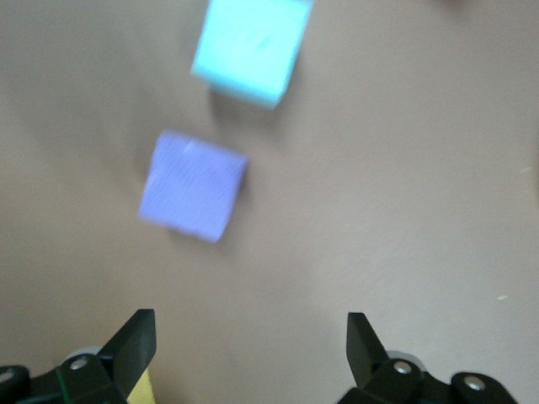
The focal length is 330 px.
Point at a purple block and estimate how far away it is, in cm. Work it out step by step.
Location: (193, 183)
Endpoints: (149, 172), (235, 201)
Size in pixels = sqrt((235 - 149)^2 + (201 - 172)^2) = 91 px
Real size ≈ 6.0 cm
Depth = focal length * real size / size in pixels = 330 * 6.0 / 91 = 21.8 cm
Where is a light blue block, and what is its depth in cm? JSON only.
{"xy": [251, 49], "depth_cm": 20.5}
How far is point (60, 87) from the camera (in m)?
0.26
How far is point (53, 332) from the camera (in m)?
0.30
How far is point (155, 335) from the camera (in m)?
0.15
